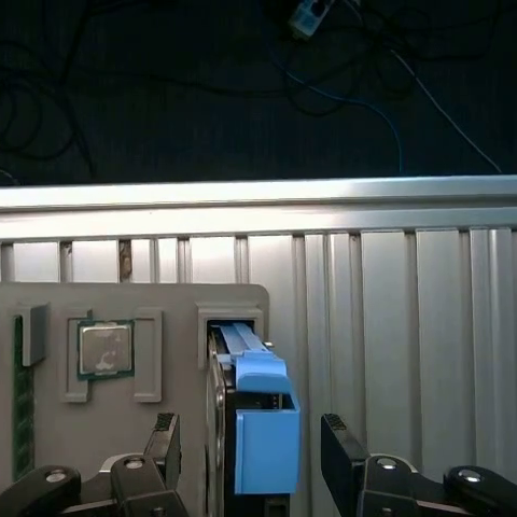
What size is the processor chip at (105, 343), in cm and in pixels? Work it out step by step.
True size ≈ 3.6 cm
Endpoints: (105, 321), (105, 377)
Size in pixels = 377 − 321 = 56 px
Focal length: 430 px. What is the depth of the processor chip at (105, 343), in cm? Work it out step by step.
Depth = focal length × true size ÷ size in pixels = 430 × 3.6 ÷ 56 = 27.6 cm
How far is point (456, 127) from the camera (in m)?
1.163
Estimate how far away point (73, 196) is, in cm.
29.0
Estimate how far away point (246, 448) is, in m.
0.133
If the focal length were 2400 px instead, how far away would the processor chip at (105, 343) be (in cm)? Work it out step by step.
Depth = focal length × true size ÷ size in pixels = 2400 × 3.6 ÷ 56 = 154.3 cm
